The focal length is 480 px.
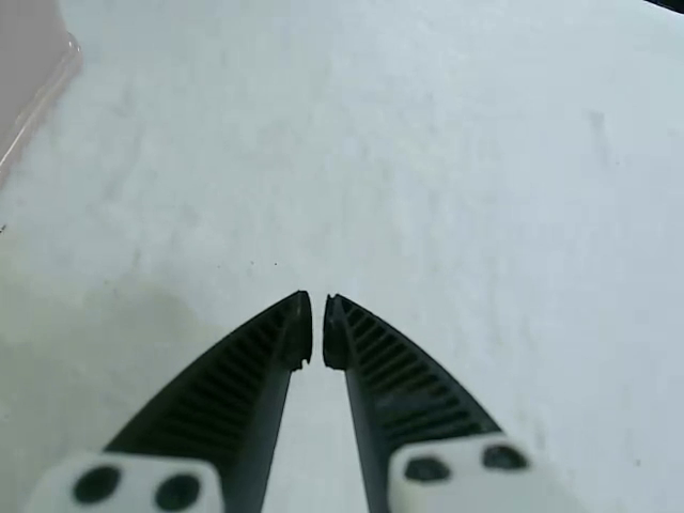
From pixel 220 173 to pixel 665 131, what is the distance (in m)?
0.311

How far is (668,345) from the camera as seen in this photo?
250mm

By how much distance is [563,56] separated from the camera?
360 millimetres

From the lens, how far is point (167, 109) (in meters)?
0.245

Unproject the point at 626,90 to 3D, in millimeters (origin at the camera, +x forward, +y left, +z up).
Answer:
(357, -213, 117)

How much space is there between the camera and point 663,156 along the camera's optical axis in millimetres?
327

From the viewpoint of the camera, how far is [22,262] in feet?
0.628

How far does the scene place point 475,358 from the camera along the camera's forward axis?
0.220 m

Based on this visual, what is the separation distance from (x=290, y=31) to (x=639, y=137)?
0.802 ft

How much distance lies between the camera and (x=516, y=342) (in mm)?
230

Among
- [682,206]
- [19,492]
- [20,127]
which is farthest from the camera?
[682,206]

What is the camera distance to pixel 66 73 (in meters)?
0.240

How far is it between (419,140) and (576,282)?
0.375ft

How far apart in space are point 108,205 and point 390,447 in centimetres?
17.6

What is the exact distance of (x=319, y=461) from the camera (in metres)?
0.184

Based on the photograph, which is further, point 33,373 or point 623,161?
point 623,161

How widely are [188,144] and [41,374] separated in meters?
0.120

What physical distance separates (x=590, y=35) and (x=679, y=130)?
10.2 cm

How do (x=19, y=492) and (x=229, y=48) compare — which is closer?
(x=19, y=492)

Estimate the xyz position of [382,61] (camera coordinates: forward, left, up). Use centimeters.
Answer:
(30.6, -2.9, 11.8)

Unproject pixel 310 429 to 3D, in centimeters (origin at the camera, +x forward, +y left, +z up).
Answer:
(18.9, 1.0, -7.0)

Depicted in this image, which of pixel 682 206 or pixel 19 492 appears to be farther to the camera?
pixel 682 206

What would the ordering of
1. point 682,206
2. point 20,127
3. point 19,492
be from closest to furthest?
point 19,492
point 20,127
point 682,206
